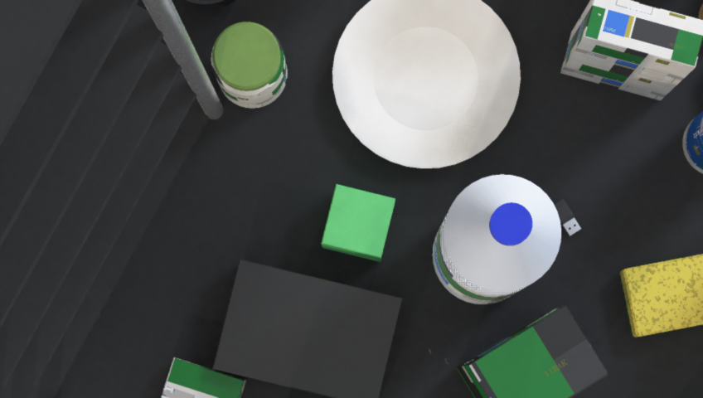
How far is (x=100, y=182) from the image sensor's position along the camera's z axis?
1.368 m

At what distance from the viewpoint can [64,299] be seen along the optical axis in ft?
4.886

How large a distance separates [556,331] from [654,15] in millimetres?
264

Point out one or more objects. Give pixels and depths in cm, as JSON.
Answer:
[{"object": "jar", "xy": [249, 65], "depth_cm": 155.2}, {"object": "box", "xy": [633, 47], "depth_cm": 147.8}]

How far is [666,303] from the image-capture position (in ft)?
5.255

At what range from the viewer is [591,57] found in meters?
1.549

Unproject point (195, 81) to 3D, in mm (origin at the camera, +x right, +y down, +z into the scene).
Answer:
(-121, -91, 1444)

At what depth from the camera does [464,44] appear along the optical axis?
1649 millimetres

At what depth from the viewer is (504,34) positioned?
1633 millimetres

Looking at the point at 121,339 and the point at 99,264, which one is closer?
the point at 99,264

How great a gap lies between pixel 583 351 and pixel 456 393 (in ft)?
0.652

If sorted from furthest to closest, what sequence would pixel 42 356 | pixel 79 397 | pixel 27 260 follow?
pixel 79 397
pixel 42 356
pixel 27 260

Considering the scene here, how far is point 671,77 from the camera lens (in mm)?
1539

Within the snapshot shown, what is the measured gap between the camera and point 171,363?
5.333ft

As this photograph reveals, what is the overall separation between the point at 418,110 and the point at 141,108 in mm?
345

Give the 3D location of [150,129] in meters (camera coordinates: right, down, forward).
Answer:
(-0.162, -0.056, 1.503)

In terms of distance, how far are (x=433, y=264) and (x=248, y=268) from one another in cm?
16.5
